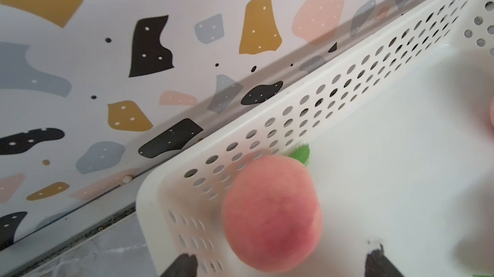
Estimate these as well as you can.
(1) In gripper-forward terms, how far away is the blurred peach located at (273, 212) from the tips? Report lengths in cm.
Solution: 4.2 cm.
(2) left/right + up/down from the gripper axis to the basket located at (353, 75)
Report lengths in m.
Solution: 0.056 m to the right; 0.033 m up.
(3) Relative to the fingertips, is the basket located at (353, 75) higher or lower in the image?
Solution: Higher.
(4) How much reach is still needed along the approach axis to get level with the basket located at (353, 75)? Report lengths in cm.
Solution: 12.8 cm.
